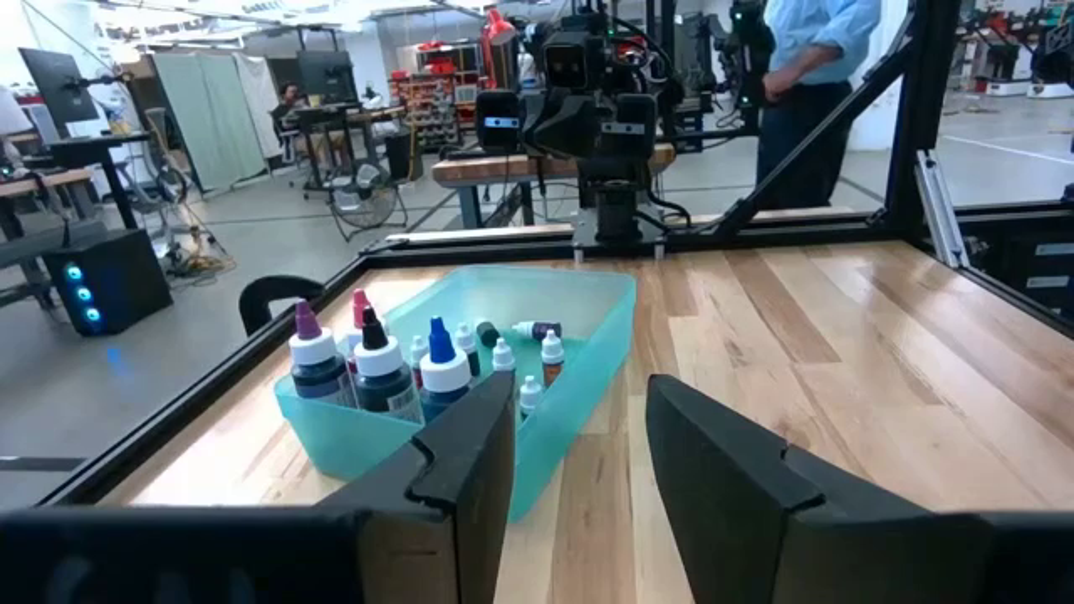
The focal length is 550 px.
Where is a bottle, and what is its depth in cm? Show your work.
Location: (319, 374)
Edge pixels: (302, 300), (327, 401)
Apparent size = sqrt((327 - 302)**2 + (401 - 300)**2) = 104 px
Real size ~ 6.8 cm
Depth = focal length * real size / apparent size = 550 * 6.8 / 104 = 36.0 cm
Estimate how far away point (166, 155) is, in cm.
388.5
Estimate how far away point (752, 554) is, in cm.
6.7
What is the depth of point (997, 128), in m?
4.014
